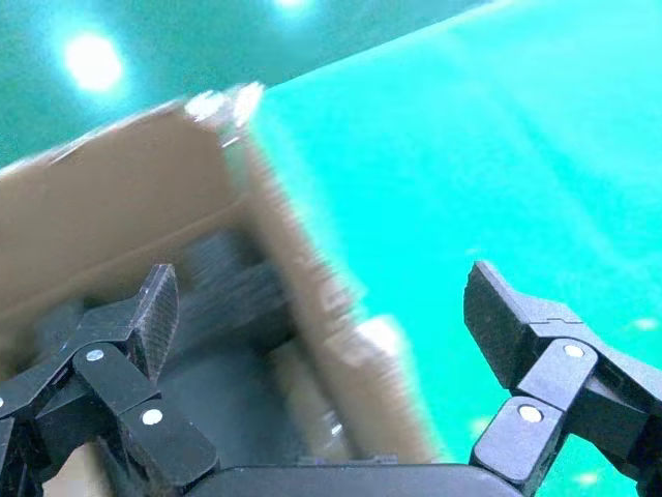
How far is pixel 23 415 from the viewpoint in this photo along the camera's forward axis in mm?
87

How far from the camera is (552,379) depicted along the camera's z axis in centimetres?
10.1

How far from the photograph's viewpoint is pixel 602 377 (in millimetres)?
112

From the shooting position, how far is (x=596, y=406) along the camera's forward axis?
10.7cm

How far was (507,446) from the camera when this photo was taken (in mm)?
82
